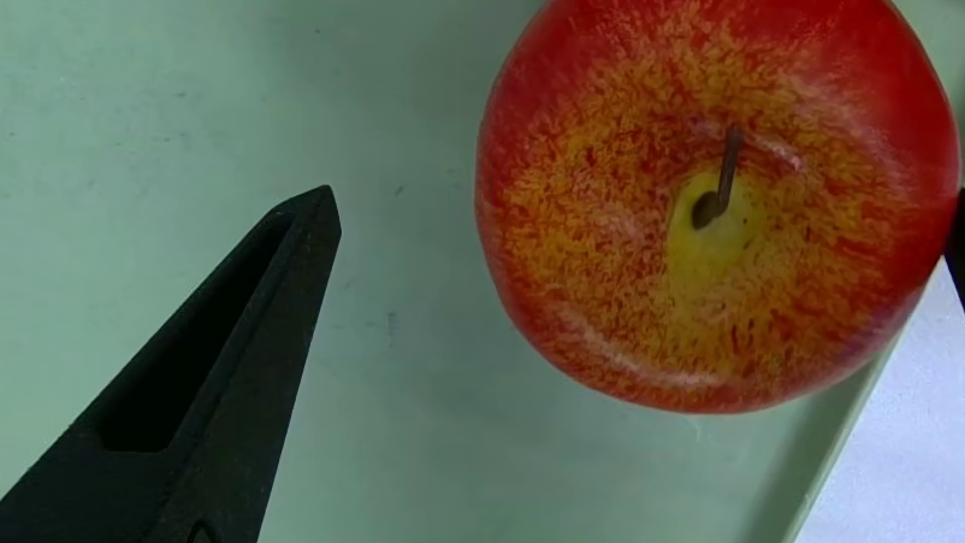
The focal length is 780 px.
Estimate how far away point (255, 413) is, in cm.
8.9
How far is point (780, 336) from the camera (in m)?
0.111
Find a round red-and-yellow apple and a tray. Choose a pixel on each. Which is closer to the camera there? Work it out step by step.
Round red-and-yellow apple: at (723, 39), depth ≈ 9.8 cm
Tray: at (215, 48), depth ≈ 17.0 cm
Depths: 9.8 < 17.0
Answer: round red-and-yellow apple
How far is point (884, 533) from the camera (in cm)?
19.7
